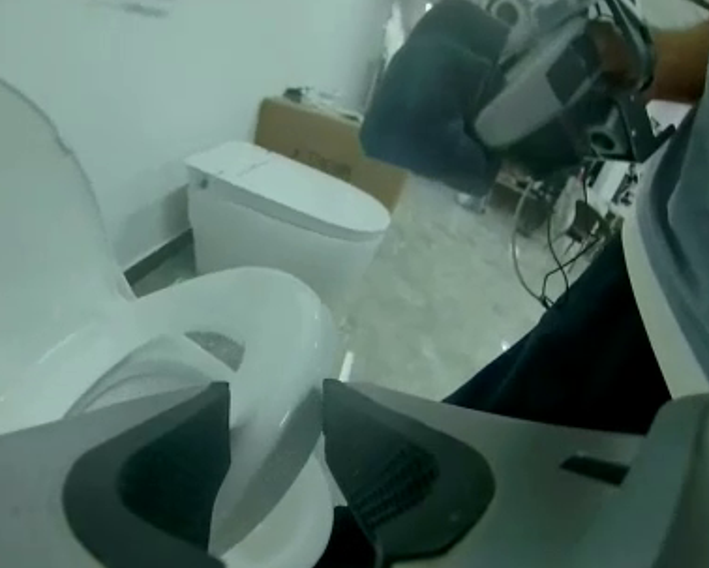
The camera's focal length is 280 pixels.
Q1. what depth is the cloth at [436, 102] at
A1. Somewhere near 115 mm.

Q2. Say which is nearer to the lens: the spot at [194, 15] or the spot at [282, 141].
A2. It's the spot at [194, 15].

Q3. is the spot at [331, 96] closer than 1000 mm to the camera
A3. No

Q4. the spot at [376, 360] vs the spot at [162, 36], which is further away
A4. Probably the spot at [376, 360].

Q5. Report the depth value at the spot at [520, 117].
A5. It's 116 mm away.

